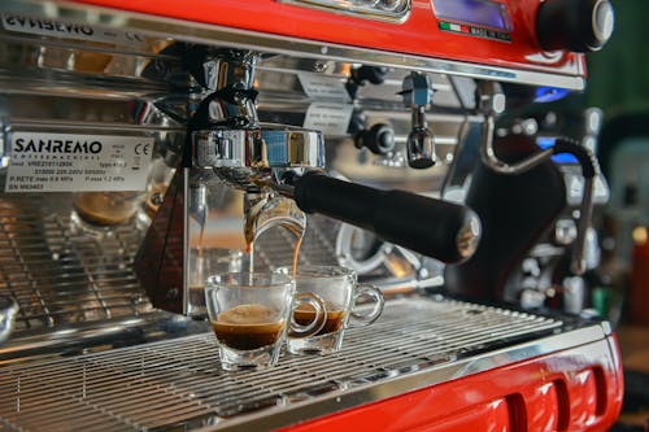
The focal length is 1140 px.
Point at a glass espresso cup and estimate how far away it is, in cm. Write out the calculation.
Location: (257, 317)
Opposite edges: (212, 322), (323, 308)
Apparent size = sqrt((323 - 212)^2 + (322 - 308)^2) = 112 px
Real size ≈ 7.6 cm
Distance from the camera = focal length * real size / apparent size = 1140 * 7.6 / 112 = 77.4 cm
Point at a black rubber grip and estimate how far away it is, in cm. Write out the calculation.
Location: (393, 216)
Opposite edges: (295, 187), (477, 240)
Apparent size = sqrt((477 - 295)^2 + (240 - 187)^2) = 190 px
Real size ≈ 11.9 cm
Distance from the camera = focal length * real size / apparent size = 1140 * 11.9 / 190 = 71.4 cm
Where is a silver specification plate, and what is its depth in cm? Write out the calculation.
Location: (78, 162)
Opposite edges: (9, 164), (149, 161)
Apparent size = sqrt((149 - 9)^2 + (164 - 161)^2) = 140 px
Real size ≈ 10.0 cm
Distance from the camera = focal length * real size / apparent size = 1140 * 10.0 / 140 = 81.4 cm
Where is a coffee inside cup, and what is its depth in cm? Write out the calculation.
Location: (248, 327)
Opposite edges: (212, 327), (283, 326)
Apparent size = sqrt((283 - 212)^2 + (327 - 326)^2) = 71 px
Real size ≈ 4.8 cm
Distance from the camera = focal length * real size / apparent size = 1140 * 4.8 / 71 = 77.1 cm
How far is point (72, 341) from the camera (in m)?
0.832
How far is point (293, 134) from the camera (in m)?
0.769
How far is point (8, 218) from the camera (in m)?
0.815
